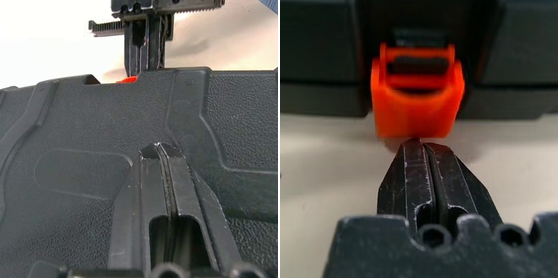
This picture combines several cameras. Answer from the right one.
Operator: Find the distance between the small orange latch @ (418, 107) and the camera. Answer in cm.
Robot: 7
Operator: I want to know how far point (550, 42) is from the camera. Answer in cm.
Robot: 7
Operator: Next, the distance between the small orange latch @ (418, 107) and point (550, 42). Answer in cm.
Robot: 4
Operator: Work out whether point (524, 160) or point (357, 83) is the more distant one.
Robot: point (524, 160)
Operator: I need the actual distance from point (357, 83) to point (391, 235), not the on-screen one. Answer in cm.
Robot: 5
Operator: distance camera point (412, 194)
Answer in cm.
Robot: 6
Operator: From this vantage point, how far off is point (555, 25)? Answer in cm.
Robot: 6
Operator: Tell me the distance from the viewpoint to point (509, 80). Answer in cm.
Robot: 8
